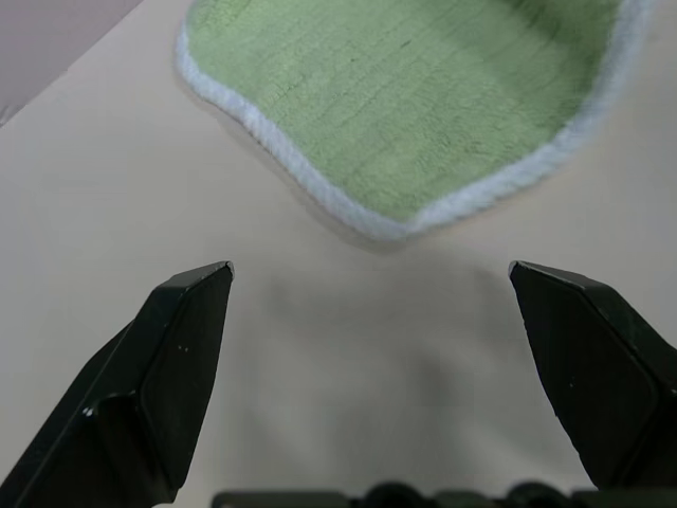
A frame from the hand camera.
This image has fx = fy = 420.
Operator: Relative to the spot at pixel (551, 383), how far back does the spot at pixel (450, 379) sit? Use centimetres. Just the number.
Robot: 3.3
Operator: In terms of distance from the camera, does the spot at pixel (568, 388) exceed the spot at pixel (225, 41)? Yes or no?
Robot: No.
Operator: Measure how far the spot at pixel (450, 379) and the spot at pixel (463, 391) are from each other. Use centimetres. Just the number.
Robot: 0.5
